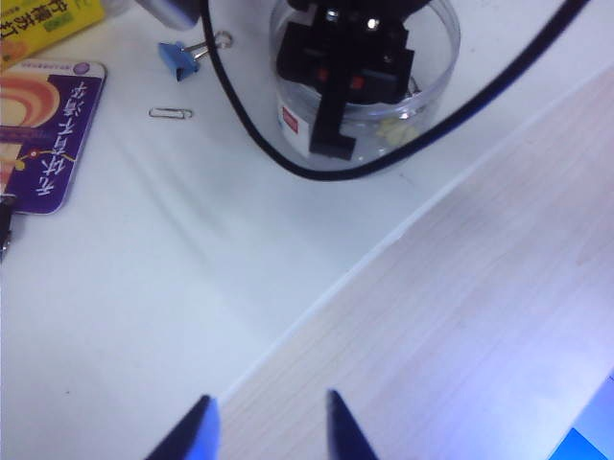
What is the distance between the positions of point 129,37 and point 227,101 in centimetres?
8.8

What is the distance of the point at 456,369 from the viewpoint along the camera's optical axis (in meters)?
0.282

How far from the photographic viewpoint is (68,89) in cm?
28.2

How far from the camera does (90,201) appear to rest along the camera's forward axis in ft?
0.846

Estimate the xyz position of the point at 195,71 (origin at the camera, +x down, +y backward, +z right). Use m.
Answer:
(-0.107, -0.292, -0.080)

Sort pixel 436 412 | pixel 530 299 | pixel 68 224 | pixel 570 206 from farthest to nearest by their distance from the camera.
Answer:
1. pixel 570 206
2. pixel 530 299
3. pixel 436 412
4. pixel 68 224

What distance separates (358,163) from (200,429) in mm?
206

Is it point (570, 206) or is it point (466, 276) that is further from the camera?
point (570, 206)

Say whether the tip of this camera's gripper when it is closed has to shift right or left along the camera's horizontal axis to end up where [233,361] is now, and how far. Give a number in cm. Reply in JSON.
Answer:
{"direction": "left", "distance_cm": 3.3}

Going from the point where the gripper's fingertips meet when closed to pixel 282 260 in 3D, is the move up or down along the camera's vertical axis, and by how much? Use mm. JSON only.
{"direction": "up", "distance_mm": 21}

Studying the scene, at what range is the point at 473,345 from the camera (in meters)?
0.288

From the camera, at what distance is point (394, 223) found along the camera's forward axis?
0.256 meters

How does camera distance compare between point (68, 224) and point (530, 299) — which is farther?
point (530, 299)

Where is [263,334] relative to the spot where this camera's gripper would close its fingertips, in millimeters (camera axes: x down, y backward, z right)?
(17, -137, -18)

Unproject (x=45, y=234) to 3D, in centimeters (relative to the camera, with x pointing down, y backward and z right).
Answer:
(0.2, -25.0, -15.4)

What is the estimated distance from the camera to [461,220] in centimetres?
32.1

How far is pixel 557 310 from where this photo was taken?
0.976 feet

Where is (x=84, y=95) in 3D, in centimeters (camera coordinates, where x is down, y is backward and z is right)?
(-8.7, -28.1, -14.8)

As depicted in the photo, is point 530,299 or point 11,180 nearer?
point 11,180

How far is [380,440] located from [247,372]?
0.101m

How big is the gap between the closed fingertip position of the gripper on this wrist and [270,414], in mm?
193

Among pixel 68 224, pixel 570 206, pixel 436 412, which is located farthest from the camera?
pixel 570 206

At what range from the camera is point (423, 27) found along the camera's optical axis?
1.014 ft

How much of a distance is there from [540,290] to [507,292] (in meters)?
0.023

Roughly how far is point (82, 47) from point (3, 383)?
218 millimetres

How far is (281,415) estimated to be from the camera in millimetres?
271

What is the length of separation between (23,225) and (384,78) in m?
0.217
